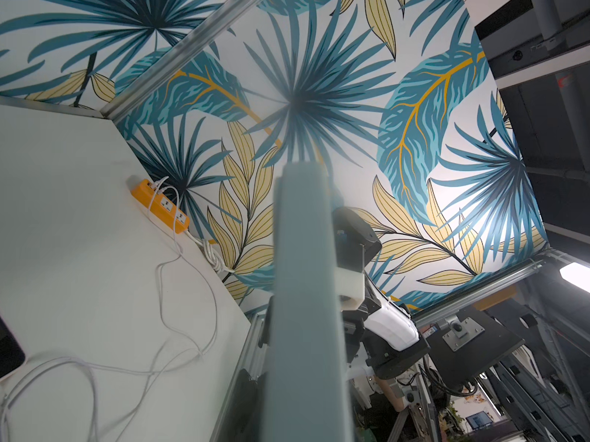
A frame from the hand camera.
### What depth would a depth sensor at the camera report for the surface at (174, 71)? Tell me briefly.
About 697 millimetres.

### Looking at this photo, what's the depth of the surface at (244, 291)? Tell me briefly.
Maybe 872 millimetres.

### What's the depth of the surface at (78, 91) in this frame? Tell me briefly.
Approximately 597 millimetres.

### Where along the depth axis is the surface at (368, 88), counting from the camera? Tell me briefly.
673 millimetres from the camera.

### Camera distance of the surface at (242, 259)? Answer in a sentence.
The camera is 838 millimetres from the surface at (242, 259).

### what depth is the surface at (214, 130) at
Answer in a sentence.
I'd estimate 733 millimetres.

